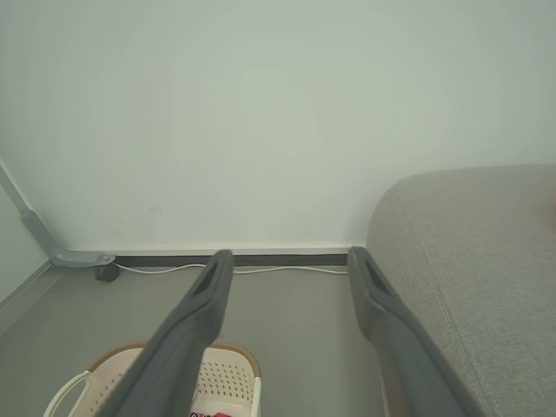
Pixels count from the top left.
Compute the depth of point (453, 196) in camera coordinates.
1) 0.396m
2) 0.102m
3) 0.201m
1
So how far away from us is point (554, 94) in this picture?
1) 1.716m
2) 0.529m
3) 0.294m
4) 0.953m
2
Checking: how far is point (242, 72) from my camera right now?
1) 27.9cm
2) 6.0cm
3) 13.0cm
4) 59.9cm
4
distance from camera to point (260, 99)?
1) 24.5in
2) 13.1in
1
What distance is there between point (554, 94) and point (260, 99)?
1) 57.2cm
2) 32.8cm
1
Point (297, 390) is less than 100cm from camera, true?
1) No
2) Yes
2
